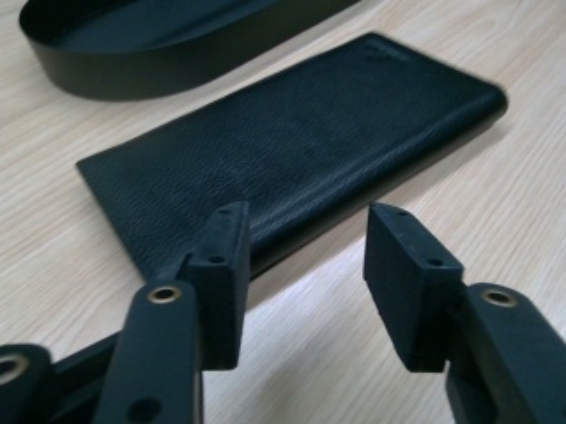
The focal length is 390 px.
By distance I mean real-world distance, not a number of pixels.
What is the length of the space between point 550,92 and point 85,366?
0.851 feet

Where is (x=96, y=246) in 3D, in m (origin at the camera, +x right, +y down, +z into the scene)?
(-0.078, 0.014, 0.159)

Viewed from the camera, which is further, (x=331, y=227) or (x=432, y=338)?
(x=331, y=227)

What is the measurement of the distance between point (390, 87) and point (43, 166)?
0.184m

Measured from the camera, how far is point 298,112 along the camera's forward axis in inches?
7.60

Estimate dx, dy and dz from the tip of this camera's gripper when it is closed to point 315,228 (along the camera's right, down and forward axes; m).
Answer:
(0.006, -0.001, 0.039)

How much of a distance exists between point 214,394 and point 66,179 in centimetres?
13.0

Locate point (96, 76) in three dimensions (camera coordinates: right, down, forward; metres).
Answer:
(-0.106, -0.077, 0.214)

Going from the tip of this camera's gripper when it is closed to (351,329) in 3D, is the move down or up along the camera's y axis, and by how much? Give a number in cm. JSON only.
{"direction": "down", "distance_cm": 3.3}

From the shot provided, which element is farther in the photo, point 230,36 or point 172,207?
point 230,36

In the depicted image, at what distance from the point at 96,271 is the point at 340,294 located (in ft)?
0.316

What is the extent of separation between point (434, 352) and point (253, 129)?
0.135 meters

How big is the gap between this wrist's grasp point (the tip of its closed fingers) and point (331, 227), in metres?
0.051

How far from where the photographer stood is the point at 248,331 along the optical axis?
134 mm

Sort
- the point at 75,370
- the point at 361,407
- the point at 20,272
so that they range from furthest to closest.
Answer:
the point at 20,272 → the point at 361,407 → the point at 75,370

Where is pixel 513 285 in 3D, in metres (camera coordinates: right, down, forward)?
(0.085, 0.027, 0.143)

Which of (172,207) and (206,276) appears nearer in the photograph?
(206,276)

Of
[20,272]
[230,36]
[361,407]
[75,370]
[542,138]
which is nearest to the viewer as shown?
[75,370]

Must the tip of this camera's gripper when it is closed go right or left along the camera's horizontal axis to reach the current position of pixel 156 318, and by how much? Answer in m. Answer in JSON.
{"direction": "left", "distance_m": 0.027}

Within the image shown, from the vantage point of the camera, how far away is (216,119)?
0.192 m

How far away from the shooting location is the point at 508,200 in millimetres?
169

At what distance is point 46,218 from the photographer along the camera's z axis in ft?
0.554

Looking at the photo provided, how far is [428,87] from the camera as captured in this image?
0.200 metres

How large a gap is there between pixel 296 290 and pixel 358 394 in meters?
0.041

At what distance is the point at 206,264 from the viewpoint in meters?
0.071

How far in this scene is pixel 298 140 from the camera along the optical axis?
179mm

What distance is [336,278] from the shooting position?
0.483 ft
